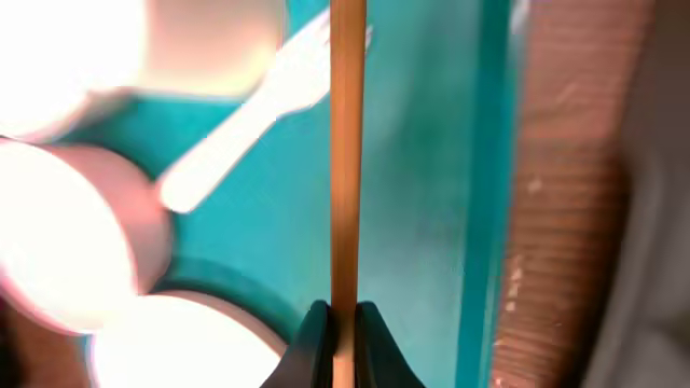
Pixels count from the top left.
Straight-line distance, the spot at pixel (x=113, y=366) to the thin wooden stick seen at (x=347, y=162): two hundred ninety-nine millimetres.
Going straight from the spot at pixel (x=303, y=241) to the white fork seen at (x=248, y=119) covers seventy-seven millimetres.
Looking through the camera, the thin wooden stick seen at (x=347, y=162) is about seventy-seven millimetres away.
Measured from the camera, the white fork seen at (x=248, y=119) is one hundred ninety-two millimetres away.
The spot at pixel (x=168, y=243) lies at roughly two hundred twenty-nine millimetres from the camera.
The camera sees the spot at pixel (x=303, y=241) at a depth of two hundred eight millimetres.
